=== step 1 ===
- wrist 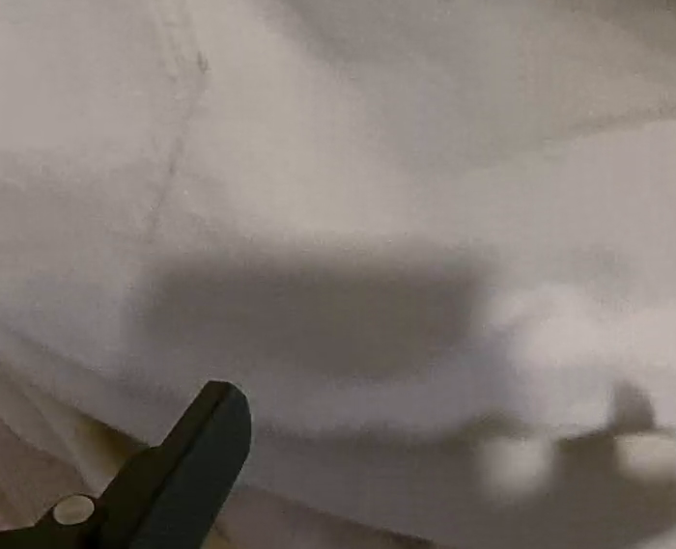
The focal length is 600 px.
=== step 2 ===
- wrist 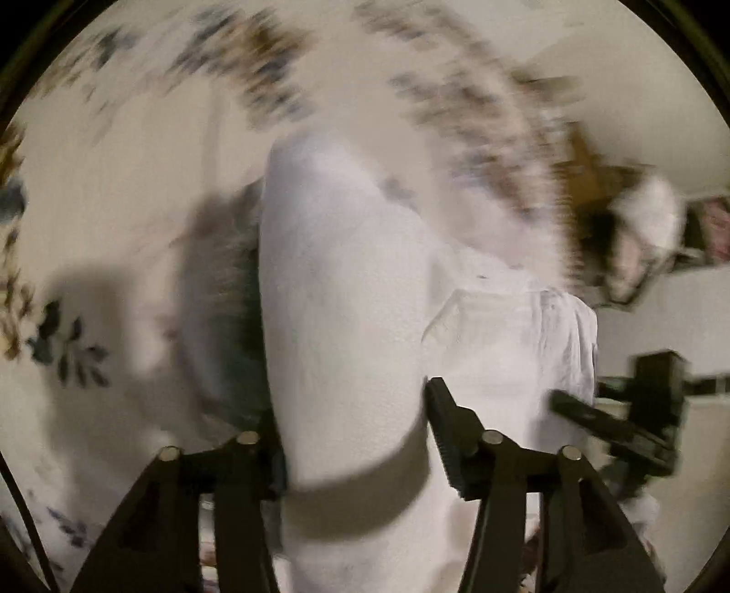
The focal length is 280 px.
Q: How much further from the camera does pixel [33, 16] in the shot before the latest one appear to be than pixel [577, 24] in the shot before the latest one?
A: 50 mm
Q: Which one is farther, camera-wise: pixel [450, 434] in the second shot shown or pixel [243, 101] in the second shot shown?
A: pixel [243, 101] in the second shot shown
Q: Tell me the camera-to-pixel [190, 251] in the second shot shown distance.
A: 151 mm
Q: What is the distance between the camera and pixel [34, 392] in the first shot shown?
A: 216 mm
